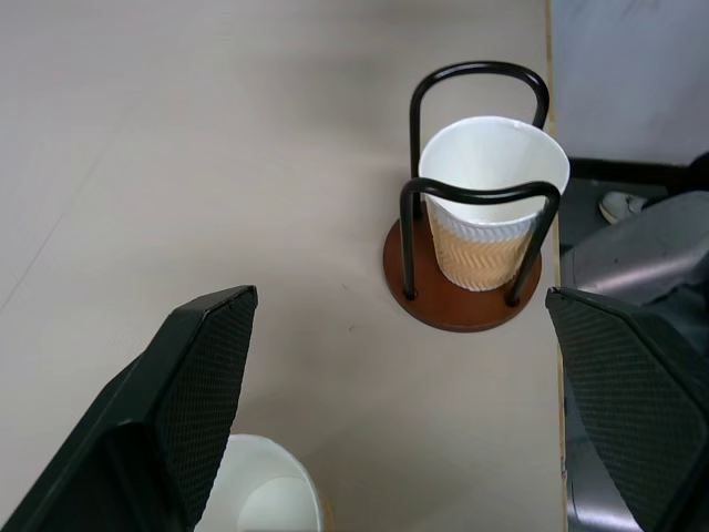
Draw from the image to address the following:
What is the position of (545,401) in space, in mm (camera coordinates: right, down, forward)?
(110, 77, 250)

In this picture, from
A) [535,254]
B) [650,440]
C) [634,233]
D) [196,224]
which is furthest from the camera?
[634,233]

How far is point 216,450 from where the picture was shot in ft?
0.260

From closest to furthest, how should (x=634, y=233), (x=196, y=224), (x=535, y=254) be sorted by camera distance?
(x=535, y=254), (x=196, y=224), (x=634, y=233)

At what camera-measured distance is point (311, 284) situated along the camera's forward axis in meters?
0.307

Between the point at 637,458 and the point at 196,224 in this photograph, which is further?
the point at 196,224

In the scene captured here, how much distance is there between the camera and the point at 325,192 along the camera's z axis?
13.59 inches

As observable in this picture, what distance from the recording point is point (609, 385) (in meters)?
0.080

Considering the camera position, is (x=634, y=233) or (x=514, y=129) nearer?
(x=514, y=129)

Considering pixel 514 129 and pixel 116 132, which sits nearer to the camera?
pixel 514 129

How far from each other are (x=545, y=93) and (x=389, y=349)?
168 millimetres

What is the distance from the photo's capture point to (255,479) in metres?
0.232

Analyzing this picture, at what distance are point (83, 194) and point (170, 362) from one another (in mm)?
389

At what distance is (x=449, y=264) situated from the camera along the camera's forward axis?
263 mm

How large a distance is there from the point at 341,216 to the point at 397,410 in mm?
148

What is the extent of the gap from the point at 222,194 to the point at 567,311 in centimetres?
31.4

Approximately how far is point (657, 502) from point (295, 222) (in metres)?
0.293

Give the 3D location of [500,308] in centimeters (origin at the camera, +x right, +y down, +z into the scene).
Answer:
(9.1, 2.5, 27.2)

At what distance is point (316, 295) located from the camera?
30.3cm

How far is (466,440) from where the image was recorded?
24.6 centimetres

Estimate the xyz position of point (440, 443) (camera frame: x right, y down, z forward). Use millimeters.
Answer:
(48, 99, 246)

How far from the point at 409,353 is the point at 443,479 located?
74mm

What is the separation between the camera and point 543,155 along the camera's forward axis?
0.224 metres
